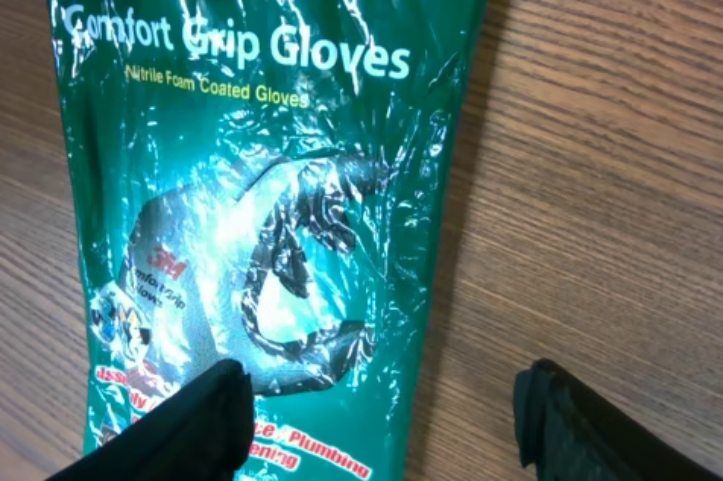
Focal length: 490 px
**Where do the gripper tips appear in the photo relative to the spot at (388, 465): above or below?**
Above.

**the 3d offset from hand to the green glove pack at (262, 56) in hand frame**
Left: 34 mm / up: 51 mm / forward: 68 mm.

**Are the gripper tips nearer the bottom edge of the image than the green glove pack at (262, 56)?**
Yes.

